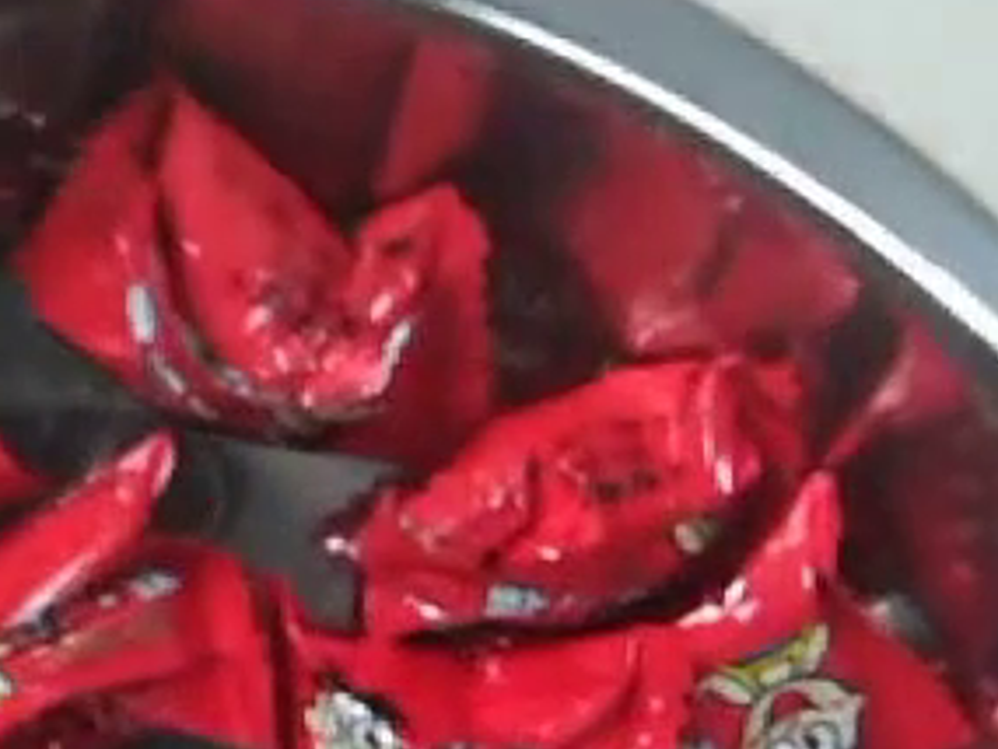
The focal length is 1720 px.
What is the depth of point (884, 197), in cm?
12.2
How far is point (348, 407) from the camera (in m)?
0.14
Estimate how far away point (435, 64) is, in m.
0.12
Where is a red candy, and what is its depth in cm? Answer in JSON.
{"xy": [180, 260], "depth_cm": 13.1}
